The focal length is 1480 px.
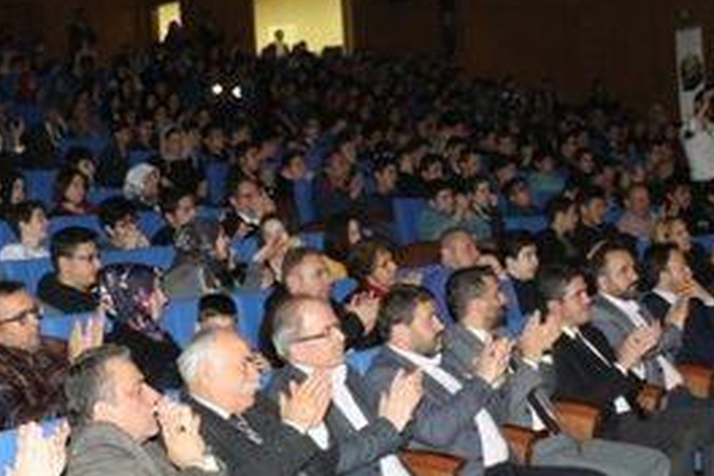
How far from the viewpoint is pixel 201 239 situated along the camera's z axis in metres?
6.60

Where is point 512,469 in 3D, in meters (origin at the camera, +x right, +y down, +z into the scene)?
(0.45, 0.67, 4.28)

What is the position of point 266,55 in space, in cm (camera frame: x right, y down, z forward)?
(-93, -188, 1528)

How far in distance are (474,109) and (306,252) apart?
10.6 m

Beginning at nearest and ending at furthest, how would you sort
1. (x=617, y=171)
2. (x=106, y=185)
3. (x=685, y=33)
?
(x=106, y=185) → (x=617, y=171) → (x=685, y=33)

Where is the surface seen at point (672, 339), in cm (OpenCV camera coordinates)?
(112, 36, 527)

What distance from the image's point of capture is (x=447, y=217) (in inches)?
324

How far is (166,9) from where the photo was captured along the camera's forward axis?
18.9m

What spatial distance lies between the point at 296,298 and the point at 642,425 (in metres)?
1.47

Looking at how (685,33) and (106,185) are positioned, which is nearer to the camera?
(106,185)

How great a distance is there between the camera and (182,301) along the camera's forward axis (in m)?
5.13

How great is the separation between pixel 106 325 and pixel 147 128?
5.59m

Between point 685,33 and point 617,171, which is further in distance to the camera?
point 685,33

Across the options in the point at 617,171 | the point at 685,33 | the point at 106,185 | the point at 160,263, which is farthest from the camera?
the point at 685,33

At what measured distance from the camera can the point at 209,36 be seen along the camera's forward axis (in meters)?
15.5

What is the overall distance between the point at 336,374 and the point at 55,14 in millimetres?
15082

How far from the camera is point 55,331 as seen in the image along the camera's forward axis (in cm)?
449

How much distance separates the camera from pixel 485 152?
38.2 ft

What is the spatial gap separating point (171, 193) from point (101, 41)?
469 inches

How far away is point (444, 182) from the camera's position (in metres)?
8.48

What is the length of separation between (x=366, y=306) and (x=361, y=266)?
0.41m

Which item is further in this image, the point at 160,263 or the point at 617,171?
the point at 617,171

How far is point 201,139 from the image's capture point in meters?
10.7
